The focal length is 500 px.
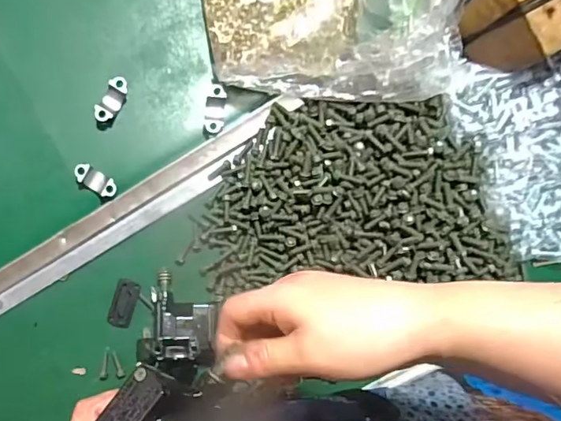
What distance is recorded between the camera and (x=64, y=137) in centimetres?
46.8

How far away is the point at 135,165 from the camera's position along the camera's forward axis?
1.625 feet

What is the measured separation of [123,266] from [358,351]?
0.29 m

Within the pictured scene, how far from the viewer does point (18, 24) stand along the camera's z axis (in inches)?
18.39

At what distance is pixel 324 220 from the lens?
486 mm

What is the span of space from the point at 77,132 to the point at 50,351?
8.88 inches

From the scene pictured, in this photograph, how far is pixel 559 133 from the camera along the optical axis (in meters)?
0.49

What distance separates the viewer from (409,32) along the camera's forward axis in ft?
1.43

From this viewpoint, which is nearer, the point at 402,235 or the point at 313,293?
the point at 313,293

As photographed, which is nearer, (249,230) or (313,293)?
(313,293)

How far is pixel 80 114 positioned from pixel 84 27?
81mm

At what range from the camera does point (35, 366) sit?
1.521ft

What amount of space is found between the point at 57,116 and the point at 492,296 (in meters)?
0.40

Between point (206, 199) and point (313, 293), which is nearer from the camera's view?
point (313, 293)

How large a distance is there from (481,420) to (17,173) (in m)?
0.47

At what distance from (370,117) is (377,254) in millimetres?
123

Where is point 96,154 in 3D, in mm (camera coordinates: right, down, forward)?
(-184, -55, 479)

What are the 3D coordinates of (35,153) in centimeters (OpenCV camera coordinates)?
(-24.1, -5.7, 46.1)

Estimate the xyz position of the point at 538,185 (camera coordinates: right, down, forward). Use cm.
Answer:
(21.6, -1.5, 50.6)

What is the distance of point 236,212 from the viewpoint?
485mm

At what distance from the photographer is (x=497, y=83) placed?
0.49 m
